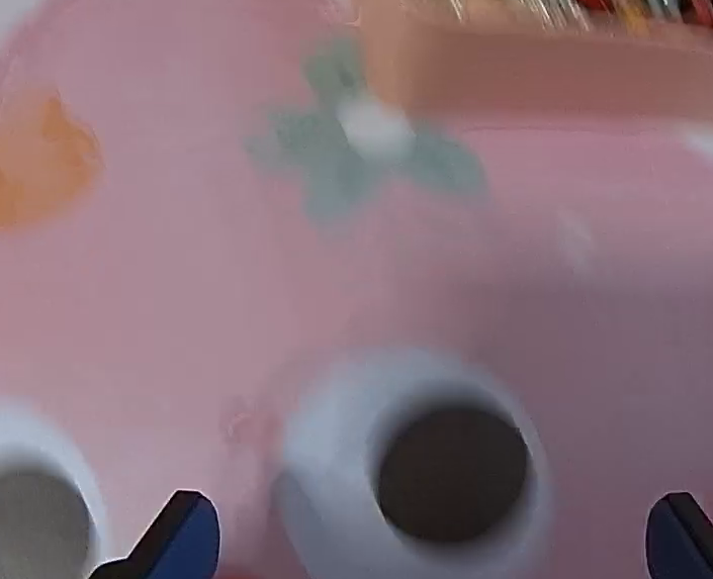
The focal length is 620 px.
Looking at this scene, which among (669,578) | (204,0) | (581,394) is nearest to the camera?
(669,578)

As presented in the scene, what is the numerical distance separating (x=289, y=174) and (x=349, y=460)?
0.08 m

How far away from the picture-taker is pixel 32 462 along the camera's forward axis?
0.14 metres

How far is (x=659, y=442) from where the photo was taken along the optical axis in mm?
159

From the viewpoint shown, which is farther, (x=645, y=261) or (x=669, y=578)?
(x=645, y=261)

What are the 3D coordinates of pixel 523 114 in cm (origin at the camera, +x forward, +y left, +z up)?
(18.8, -5.2, 5.6)

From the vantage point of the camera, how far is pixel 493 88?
173 mm

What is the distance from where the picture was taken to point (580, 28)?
5.86 inches

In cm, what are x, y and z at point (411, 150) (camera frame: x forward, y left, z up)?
(18.4, -1.6, 4.2)

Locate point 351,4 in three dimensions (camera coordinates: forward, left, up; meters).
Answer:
(0.204, 0.004, 0.101)

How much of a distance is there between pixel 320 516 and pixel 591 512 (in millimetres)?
72

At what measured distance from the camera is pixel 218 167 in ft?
0.58

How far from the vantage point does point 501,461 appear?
0.15 meters

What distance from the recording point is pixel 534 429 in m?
0.16

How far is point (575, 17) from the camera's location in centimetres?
19.5

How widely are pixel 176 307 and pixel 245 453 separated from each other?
0.138ft

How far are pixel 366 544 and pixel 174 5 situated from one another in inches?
7.25

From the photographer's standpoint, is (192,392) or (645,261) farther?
(645,261)

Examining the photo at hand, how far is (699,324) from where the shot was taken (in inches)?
6.83

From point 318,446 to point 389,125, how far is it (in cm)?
9.8

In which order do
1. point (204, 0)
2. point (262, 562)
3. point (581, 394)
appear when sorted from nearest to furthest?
point (262, 562)
point (581, 394)
point (204, 0)

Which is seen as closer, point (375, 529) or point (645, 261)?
point (375, 529)

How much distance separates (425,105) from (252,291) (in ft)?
0.25
